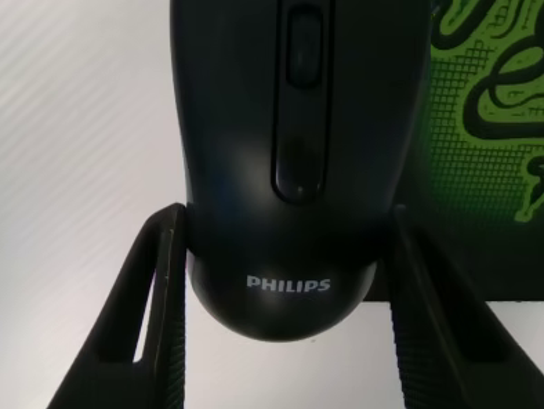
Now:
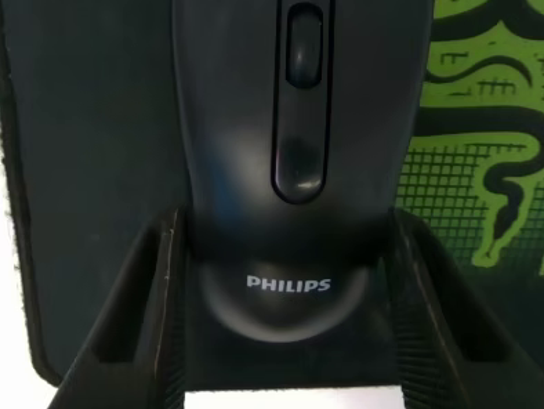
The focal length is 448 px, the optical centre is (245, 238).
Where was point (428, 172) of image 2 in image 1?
[494, 161]
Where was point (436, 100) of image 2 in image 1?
[502, 118]
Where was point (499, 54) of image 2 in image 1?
[542, 92]
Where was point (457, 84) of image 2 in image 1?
[516, 109]
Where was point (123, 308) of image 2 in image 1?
on the gripper
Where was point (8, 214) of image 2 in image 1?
hidden
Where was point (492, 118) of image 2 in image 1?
[535, 129]
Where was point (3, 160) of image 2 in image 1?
hidden
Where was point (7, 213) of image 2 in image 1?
hidden
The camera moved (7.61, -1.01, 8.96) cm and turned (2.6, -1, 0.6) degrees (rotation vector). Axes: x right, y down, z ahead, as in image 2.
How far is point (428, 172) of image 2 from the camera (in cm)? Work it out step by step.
Same point in image 1: (494, 161)
Lens distortion: small
Corrected for the turn = (494, 161) rotated by (-2.6, 1, -0.6) degrees = (502, 178)
Disparity in x = 502 − 428 = 74 px
Pixels from centre = 502 − 245 = 257 px
Depth = (focal length × move right − pixels from centre × move ahead) / disparity = (448 × 7.61 − 257 × 8.96) / 74 = (3409.28 − 2302.72) / 74 = 1106.56 / 74 = 15.0 cm
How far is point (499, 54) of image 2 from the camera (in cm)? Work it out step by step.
Same point in image 1: (542, 92)
Lens distortion: small
Corrected for the turn = (542, 92) rotated by (-2.6, 1, -0.6) degrees = (548, 109)
Disparity in y = 109 − 54 = 55 px
Pixels from centre = 109 − 238 = -129 px
Depth = (focal length × move down − pixels from centre × move ahead) / disparity = (448 × (-1.01) − (-129) × 8.96) / 55 = (-452.48 − (-1155.84)) / 55 = 703.36 / 55 = 12.8 cm
